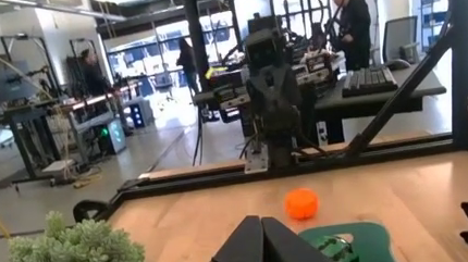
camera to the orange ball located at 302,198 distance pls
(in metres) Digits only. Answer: 0.542
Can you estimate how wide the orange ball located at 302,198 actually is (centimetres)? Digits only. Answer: 4.9
